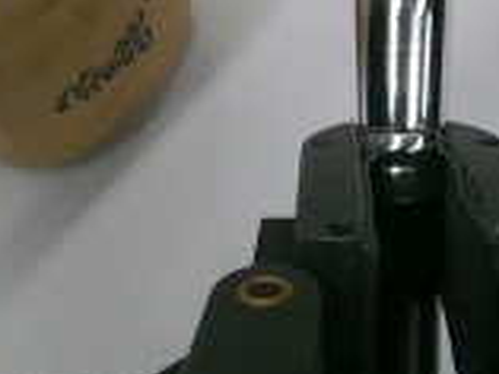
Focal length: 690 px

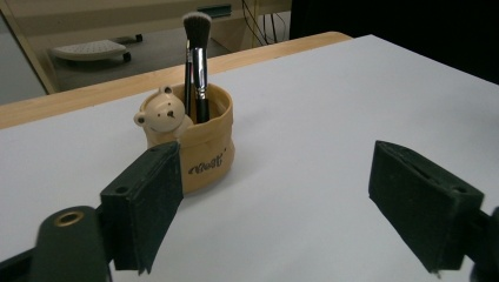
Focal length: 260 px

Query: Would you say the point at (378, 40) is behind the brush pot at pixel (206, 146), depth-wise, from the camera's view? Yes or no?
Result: yes
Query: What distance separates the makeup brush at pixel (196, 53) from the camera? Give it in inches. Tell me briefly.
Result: It's about 9.0 inches away.
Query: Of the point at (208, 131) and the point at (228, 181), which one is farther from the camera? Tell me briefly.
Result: The point at (228, 181) lies farther out.
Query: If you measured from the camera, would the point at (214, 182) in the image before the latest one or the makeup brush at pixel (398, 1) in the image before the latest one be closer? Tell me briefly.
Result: I'd say the makeup brush at pixel (398, 1) in the image before the latest one.
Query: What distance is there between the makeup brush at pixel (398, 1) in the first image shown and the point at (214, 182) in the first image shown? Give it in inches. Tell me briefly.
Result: ~5.2 inches
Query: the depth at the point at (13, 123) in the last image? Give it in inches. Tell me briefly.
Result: Maybe 13.0 inches.
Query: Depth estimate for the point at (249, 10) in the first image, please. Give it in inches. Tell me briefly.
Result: Somewhere near 8.6 inches.
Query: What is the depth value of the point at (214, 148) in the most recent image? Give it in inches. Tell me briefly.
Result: Its depth is about 8.7 inches.
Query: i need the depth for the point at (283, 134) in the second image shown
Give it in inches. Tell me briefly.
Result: Estimated at 12.3 inches.
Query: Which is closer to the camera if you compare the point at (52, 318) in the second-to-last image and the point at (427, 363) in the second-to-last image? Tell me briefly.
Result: The nearer one is the point at (427, 363) in the second-to-last image.
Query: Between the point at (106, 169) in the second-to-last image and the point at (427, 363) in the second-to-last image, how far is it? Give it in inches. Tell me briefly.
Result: It comes to 5.6 inches.
